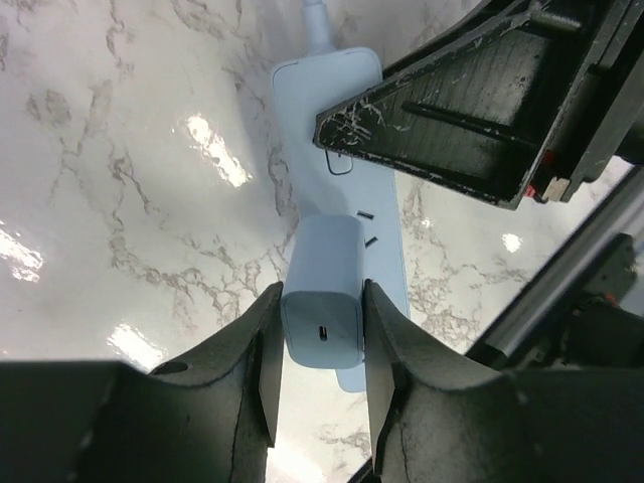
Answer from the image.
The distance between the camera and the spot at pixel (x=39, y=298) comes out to 157 mm.
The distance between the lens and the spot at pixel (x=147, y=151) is 162 mm.
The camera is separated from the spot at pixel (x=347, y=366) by 143 mm.
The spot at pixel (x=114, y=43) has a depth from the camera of 147 mm.
